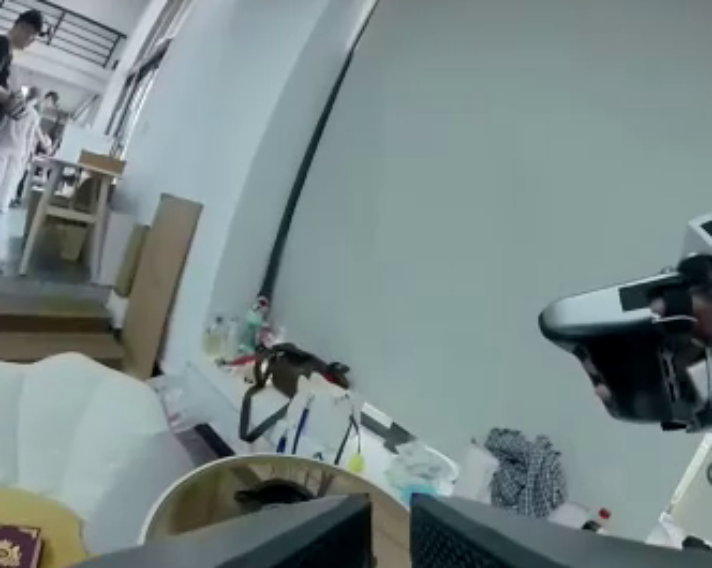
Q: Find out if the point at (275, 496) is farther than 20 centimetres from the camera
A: Yes
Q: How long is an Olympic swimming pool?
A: An Olympic swimming pool is 50 metres long.
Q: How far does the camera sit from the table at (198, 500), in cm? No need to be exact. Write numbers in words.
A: Sixty centimetres
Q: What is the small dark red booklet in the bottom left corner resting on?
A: The dark red booklet is resting on a yellow surface.
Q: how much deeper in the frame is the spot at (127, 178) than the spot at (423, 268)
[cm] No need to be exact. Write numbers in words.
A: One hundred fifty centimetres
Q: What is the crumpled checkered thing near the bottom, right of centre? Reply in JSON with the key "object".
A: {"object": "cloth"}
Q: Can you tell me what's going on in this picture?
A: A tilted view of an indoor space shows a cluttered ledge along a plain pale wall, a black and silver device on the right, dark gripper jaws at the bottom, and people standing in the background at the upper left.
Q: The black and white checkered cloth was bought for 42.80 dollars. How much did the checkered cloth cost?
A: The checkered cloth cost 42.80 dollars.
